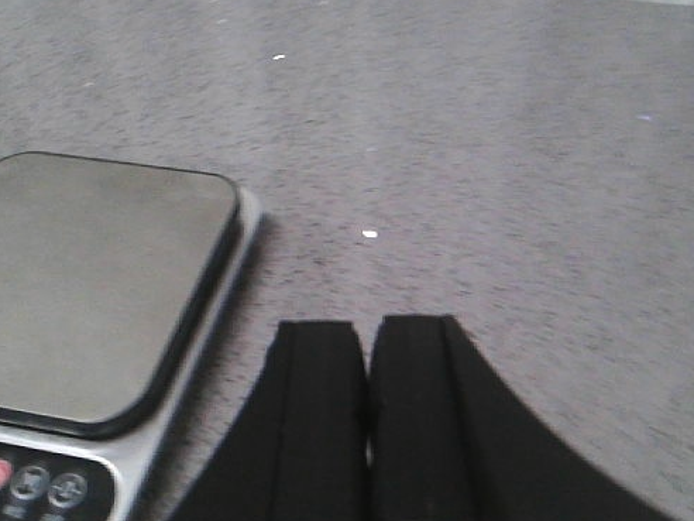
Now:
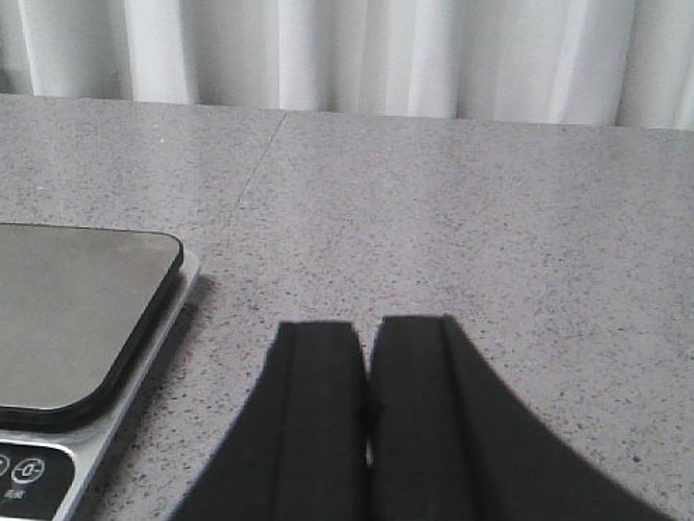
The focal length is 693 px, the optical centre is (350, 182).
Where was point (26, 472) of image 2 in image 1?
[65, 492]
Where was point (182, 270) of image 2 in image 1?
[239, 219]
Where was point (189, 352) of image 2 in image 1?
[247, 318]
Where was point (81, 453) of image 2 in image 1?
[124, 469]
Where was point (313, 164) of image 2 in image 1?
[392, 59]
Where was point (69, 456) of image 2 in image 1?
[112, 474]
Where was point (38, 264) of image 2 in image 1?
[79, 214]
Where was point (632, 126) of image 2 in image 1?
out of view
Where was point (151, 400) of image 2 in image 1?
[205, 381]
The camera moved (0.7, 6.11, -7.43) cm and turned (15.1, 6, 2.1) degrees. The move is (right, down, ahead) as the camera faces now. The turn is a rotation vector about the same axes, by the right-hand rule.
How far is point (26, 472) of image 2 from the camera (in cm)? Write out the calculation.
Same point in image 1: (65, 492)
Lens distortion: small
Without the rotation = (65, 492) rotated by (-15.1, -6, -2.1) degrees = (-70, 791)
Parallax in y = 791 − 472 = 319 px
Pixels from centre = 791 − 182 = 609 px
Depth = (focal length × move down − pixels from centre × move ahead) ÷ parallax = (693 × 6.11 − 609 × (-7.43)) ÷ 319 = (4234.23 − (-4524.87)) ÷ 319 = 8759.1 ÷ 319 = 27.5 cm
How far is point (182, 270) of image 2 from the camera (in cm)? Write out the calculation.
Same point in image 1: (239, 219)
Lens distortion: small
Without the rotation = (239, 219) rotated by (-15.1, -6, -2.1) degrees = (160, 418)
Parallax in y = 418 − 270 = 148 px
Pixels from centre = 418 − 182 = 236 px
Depth = (focal length × move down − pixels from centre × move ahead) ÷ parallax = (693 × 6.11 − 236 × (-7.43)) ÷ 148 = (4234.23 − (-1753.48)) ÷ 148 = 5987.71 ÷ 148 = 40.5 cm
